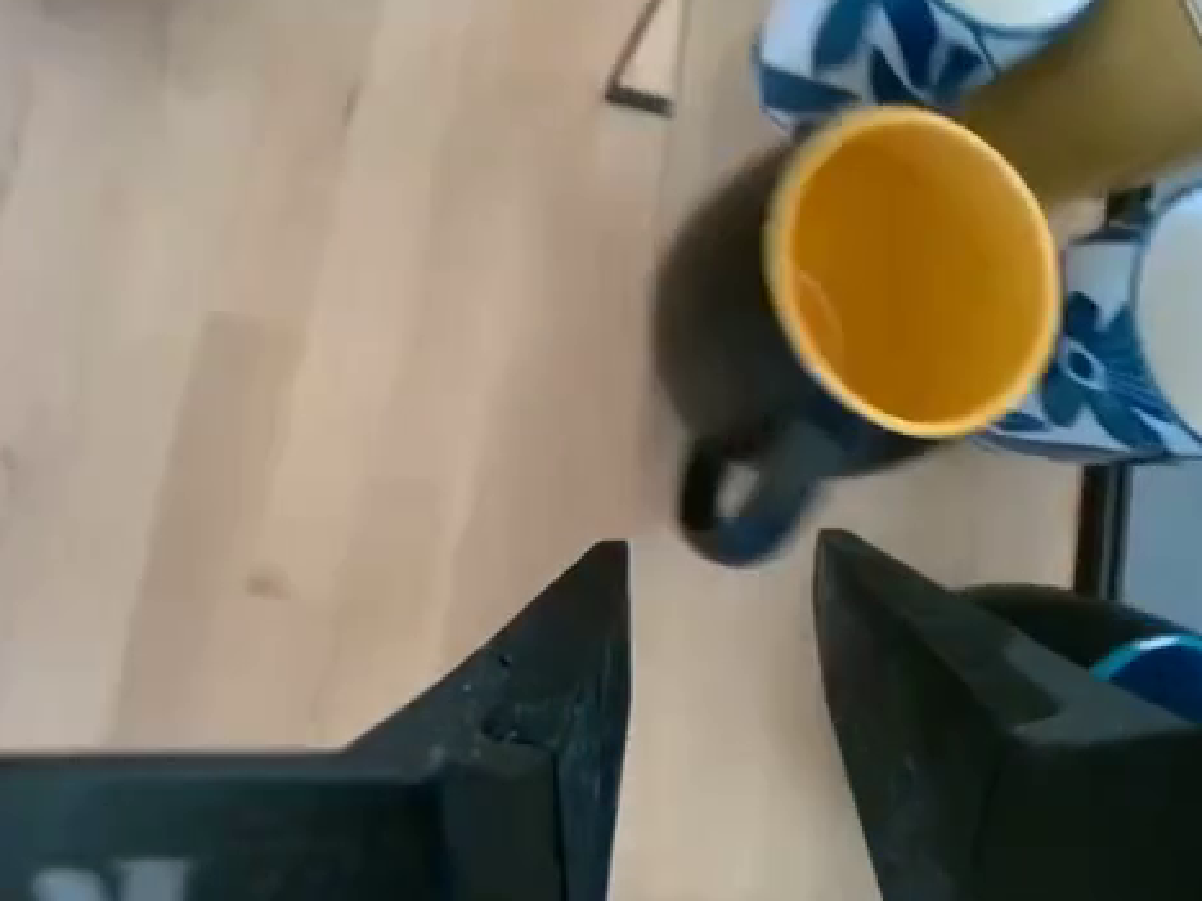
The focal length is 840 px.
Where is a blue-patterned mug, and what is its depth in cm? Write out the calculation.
Location: (1198, 359)
Edge pixels: (1168, 460), (1179, 193)
Apparent size = √((1179 − 1168)² + (460 − 193)²) = 267 px
Real size ≈ 7.9 cm
Distance = focal length × real size ÷ apparent size = 840 × 7.9 ÷ 267 = 24.9 cm
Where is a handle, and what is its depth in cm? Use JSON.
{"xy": [734, 539], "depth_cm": 24.5}
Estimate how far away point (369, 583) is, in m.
0.409
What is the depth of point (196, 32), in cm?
41.1
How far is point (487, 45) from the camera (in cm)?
45.2
